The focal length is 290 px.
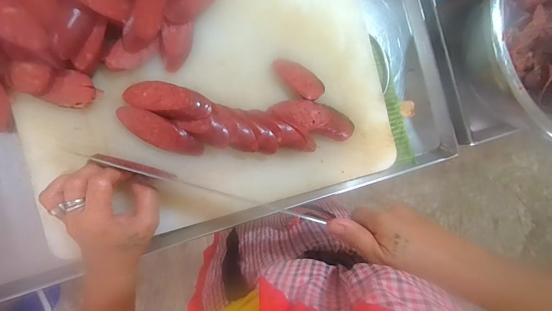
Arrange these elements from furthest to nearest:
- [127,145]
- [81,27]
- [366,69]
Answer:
[366,69] > [127,145] > [81,27]

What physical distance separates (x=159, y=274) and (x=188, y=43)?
1076mm

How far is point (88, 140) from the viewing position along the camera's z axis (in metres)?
0.337

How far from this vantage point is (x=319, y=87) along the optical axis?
1.204 ft

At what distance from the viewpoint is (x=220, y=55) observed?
1.207 feet

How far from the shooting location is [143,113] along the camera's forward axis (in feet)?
1.083

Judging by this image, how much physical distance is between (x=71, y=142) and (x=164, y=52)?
14.8cm

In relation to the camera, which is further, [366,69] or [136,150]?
[366,69]

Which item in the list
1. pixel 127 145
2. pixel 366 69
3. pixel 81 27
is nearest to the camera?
pixel 81 27

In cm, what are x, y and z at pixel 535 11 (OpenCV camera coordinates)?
(30.8, -17.0, 34.6)

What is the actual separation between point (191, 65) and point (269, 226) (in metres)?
0.309

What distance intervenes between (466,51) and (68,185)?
0.498 metres

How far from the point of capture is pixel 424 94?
0.444 m

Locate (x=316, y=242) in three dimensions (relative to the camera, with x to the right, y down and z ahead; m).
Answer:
(0.053, 0.112, 0.377)

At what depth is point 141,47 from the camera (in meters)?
0.337

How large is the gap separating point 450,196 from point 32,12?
5.574ft

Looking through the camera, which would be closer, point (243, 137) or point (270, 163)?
point (243, 137)

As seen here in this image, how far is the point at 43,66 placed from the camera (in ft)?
1.034

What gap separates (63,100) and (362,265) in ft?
1.183

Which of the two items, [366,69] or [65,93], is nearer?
[65,93]

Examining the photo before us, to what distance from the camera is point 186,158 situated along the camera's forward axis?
0.352 metres

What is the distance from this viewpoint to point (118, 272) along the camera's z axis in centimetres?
30.0

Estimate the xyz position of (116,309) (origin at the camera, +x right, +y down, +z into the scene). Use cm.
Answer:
(-16.4, 15.7, 29.8)
